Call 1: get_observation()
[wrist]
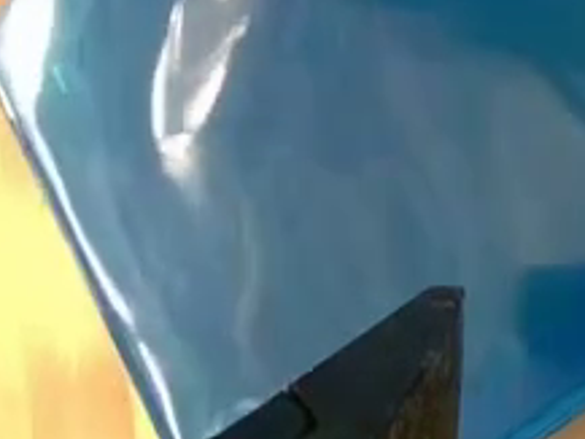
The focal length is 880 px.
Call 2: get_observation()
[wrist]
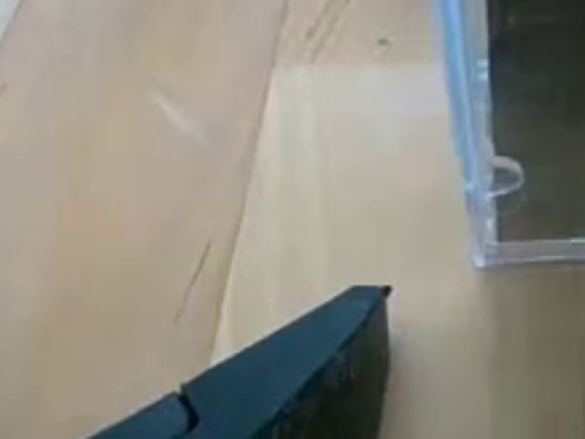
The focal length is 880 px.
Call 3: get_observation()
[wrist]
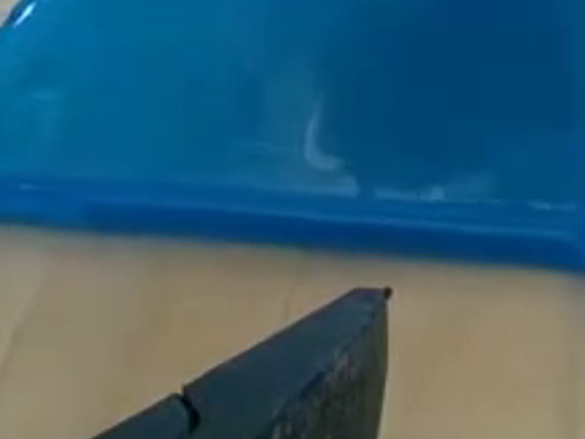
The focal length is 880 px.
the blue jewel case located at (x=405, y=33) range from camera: 0.178 metres.
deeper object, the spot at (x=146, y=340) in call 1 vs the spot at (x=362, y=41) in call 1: The spot at (x=146, y=340) in call 1.
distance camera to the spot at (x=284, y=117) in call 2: 0.136 metres.
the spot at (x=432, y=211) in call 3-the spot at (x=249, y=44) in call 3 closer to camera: The spot at (x=432, y=211) in call 3.
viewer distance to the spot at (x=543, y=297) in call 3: 0.140 metres.
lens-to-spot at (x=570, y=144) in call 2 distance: 0.099 metres.
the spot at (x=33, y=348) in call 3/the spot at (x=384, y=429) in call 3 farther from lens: The spot at (x=33, y=348) in call 3.
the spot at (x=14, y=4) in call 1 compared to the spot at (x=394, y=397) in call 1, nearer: The spot at (x=394, y=397) in call 1.
